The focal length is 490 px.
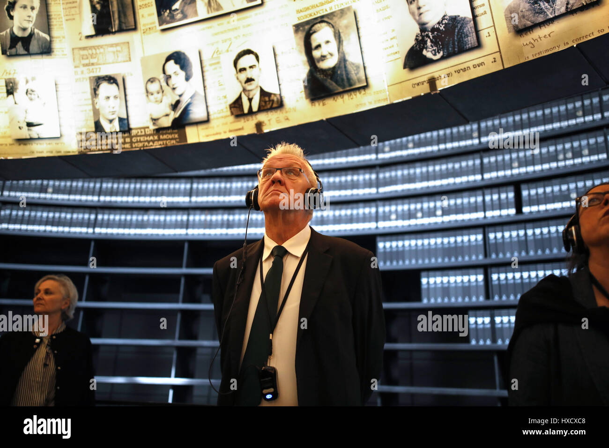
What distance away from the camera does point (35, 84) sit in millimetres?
2250

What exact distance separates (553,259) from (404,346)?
1.34 metres

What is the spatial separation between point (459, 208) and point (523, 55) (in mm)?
2777

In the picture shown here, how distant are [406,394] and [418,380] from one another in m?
0.17

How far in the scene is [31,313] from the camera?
4930mm

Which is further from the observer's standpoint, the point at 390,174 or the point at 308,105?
the point at 390,174

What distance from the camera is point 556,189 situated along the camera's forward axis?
150 inches

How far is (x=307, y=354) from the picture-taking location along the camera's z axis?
3.80 feet

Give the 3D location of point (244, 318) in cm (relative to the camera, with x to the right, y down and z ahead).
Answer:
(-15, 24, 126)

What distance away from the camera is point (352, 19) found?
1.80 metres

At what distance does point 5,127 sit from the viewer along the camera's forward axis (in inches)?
88.8

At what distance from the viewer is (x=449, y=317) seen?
13.8 feet

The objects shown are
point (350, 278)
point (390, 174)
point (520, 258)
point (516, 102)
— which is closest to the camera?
point (350, 278)

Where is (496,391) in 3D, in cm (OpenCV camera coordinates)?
(144, 125, 369)

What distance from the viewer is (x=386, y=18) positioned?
1.75 m

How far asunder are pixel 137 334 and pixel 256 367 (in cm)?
426

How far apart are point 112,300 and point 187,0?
12.4 feet

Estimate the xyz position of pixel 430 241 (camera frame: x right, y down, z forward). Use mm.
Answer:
(1068, 149, 4188)

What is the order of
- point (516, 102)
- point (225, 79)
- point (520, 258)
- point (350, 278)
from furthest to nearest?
point (520, 258), point (225, 79), point (516, 102), point (350, 278)

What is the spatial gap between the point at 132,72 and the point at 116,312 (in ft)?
11.6

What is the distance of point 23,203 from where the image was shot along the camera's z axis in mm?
4699

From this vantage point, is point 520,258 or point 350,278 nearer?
point 350,278

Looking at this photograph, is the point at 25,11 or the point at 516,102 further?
the point at 25,11
